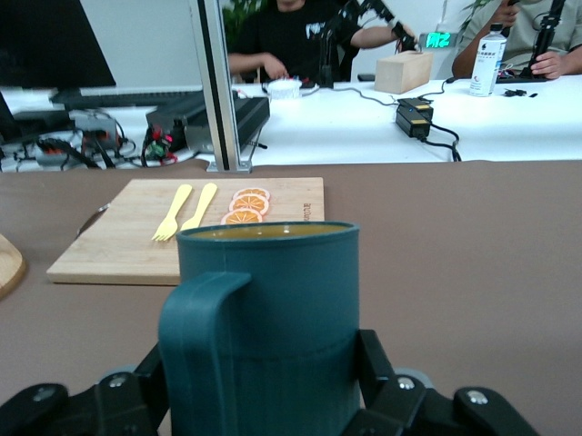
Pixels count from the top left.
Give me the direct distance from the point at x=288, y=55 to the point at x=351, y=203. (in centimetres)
139.2 centimetres
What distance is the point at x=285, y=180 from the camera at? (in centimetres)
57.7 centimetres
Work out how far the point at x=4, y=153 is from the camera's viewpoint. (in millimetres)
809 millimetres
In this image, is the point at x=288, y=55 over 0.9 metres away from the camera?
Yes
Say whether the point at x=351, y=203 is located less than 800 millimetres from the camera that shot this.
Yes
